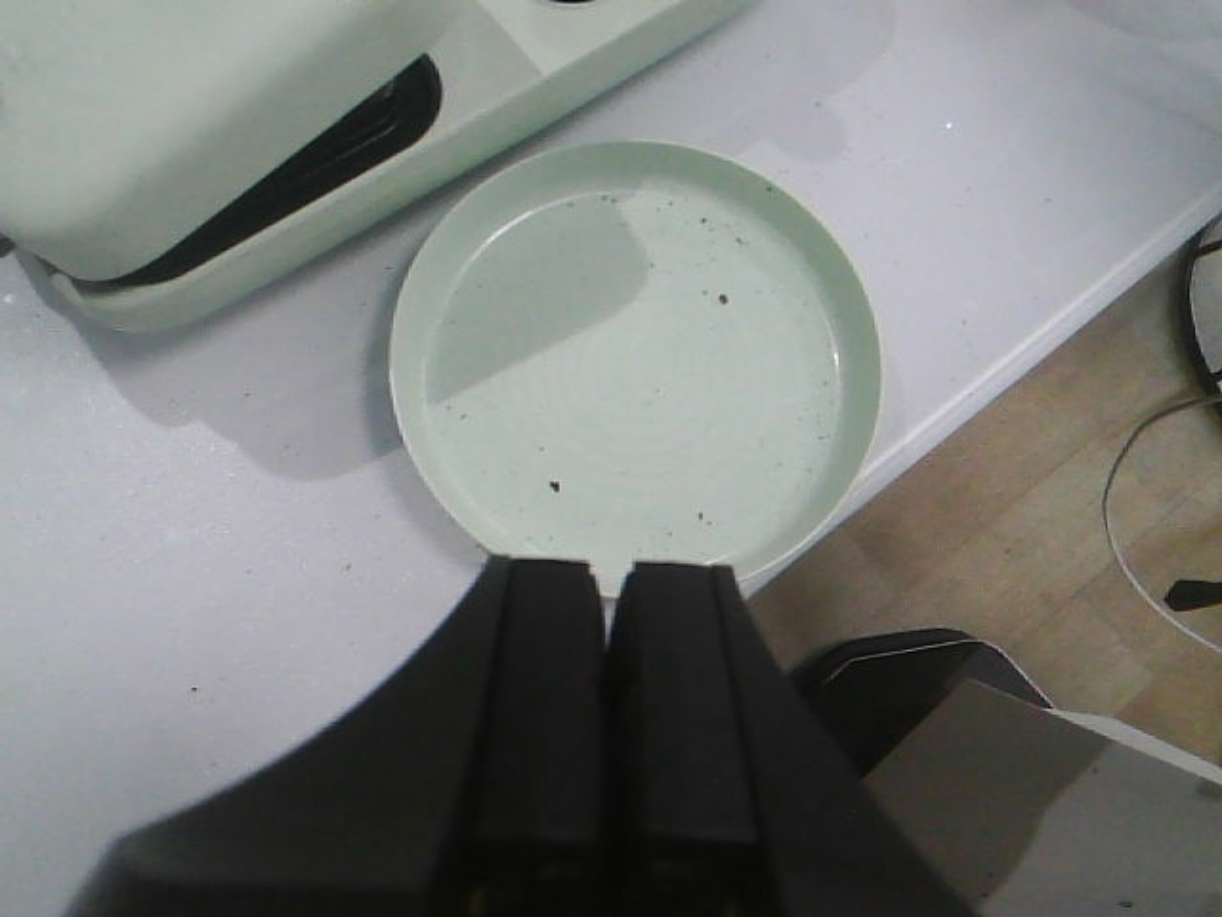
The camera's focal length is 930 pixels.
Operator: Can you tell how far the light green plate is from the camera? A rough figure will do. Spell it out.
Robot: three hundred sixty-five millimetres
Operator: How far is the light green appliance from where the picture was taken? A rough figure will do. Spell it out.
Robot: two hundred seventy millimetres
